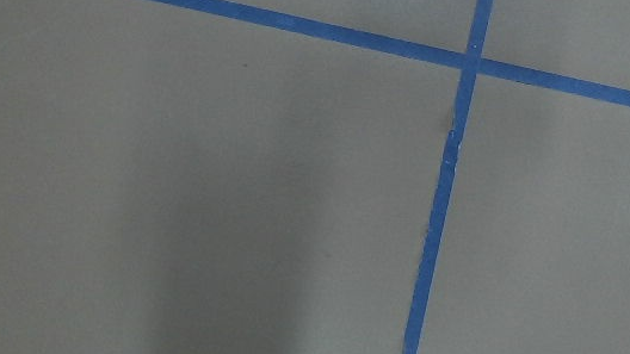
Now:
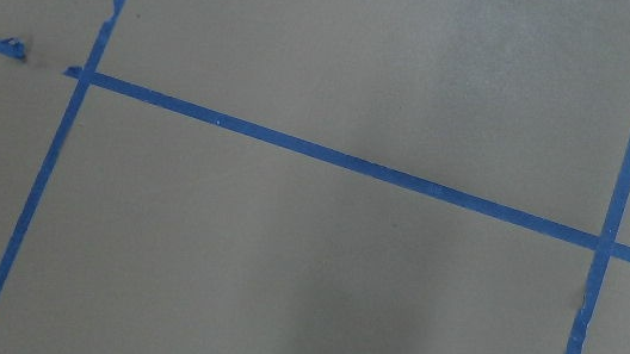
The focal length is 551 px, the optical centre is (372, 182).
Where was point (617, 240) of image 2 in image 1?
[483, 55]
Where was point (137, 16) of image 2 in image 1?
out of view
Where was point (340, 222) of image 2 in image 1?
[184, 68]
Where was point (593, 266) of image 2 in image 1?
[461, 85]
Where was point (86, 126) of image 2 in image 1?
out of view
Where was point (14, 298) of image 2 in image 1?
out of view
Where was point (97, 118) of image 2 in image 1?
out of view
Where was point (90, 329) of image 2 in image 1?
out of view
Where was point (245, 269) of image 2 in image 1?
[81, 134]
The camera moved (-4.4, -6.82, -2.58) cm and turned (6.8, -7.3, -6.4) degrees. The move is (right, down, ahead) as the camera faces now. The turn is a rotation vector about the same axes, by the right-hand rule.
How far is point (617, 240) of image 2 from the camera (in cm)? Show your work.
Same point in image 1: (483, 55)
Lens distortion: small
Corrected for the turn = (483, 55) rotated by (-6.8, 7.3, 6.4) degrees = (566, 136)
Shift in y = 136 − 240 = -104 px
Pixels from centre = 136 − 182 = -46 px
Depth = (focal length × move down − pixels from centre × move ahead) ÷ shift = (551 × (-6.82) − (-46) × (-2.58)) ÷ (-104) = (-3757.82 − 118.68) ÷ (-104) = -3876.5 ÷ (-104) = 37.3 cm
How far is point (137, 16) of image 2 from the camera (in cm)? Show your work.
Same point in image 1: out of view, so can't triangulate
Estimated depth ≈ 42.9 cm
